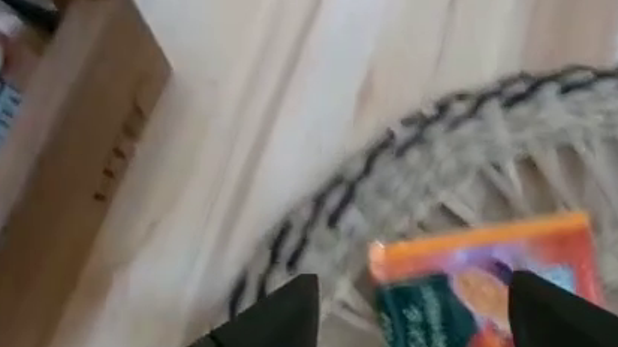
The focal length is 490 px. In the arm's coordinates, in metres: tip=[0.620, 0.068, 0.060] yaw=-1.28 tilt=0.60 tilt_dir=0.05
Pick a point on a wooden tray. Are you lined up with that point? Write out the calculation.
Wooden tray: pixel (33, 201)
Spot straight below the gripper: (383, 305)
Error right in the image ≈ -0.091 m
Error up in the image ≈ 0.022 m
Image right, in the arm's axes = (cos(yaw), sin(yaw)) = (cos(-1.28), sin(-1.28)) = (0.287, -0.958)
Image up, in the arm's axes = (-sin(yaw), cos(yaw)) = (0.958, 0.287)
Move = error right × image right + error up × image up = -0.091 × (0.287, -0.958) + 0.022 × (0.958, 0.287) = (-0.005, 0.093) m
Target = tip + move = (0.620, 0.068) + (-0.005, 0.093) = (0.615, 0.161) m
Distance to move = √((-0.005)² + 0.093²) = 0.093 m
Lined up (within 0.02 m)? 0.093 ≥ 0.02, so no
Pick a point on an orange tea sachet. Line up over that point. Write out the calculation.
Orange tea sachet: pixel (481, 331)
Spot straight below the gripper: (383, 305)
Error right in the image ≈ 0.031 m
Error up in the image ≈ -0.008 m
Image right, in the arm's axes = (cos(yaw), sin(yaw)) = (cos(-1.28), sin(-1.28)) = (0.287, -0.958)
Image up, in the arm's axes = (-sin(yaw), cos(yaw)) = (0.958, 0.287)
Move = error right × image right + error up × image up = 0.031 × (0.287, -0.958) + (-0.008) × (0.958, 0.287) = (0.001, -0.032) m
Target = tip + move = (0.620, 0.068) + (0.001, -0.032) = (0.621, 0.036) m
Distance to move = √(0.001² + (-0.032)²) = 0.032 m
Already lined up (within 0.02 m)? 0.032 ≥ 0.02, so no
